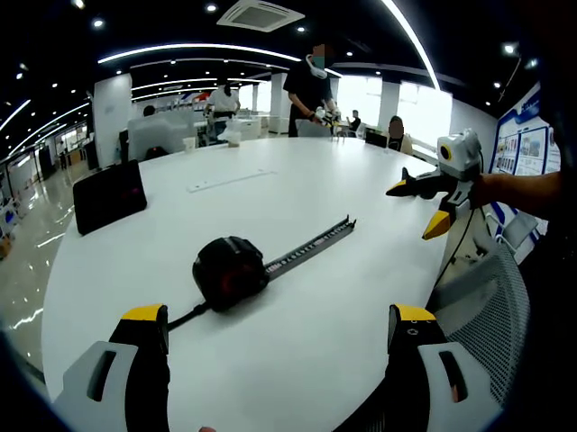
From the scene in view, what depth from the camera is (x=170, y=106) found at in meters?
4.870

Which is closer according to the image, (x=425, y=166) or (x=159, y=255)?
(x=159, y=255)

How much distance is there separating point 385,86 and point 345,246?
19.428 ft

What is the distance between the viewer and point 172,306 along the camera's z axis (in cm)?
21.3

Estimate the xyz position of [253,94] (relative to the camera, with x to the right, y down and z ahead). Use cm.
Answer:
(-106.6, -451.4, 572.5)

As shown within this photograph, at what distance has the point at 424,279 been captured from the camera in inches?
10.67

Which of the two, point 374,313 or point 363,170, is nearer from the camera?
point 374,313

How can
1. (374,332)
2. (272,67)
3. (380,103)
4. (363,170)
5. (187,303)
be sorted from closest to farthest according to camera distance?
(374,332), (187,303), (363,170), (380,103), (272,67)

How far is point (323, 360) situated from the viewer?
175 mm

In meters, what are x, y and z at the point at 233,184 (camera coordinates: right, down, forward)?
(-0.154, -0.111, 0.563)

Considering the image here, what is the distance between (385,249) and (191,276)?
35.9 cm

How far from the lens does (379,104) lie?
4307 millimetres

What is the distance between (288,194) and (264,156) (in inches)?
16.87

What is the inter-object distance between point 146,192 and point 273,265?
0.511 meters

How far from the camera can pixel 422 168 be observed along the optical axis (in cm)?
110.3

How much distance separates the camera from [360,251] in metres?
0.336

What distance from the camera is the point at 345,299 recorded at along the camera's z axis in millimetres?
249

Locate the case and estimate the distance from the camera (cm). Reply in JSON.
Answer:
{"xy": [231, 269], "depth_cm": 19.2}
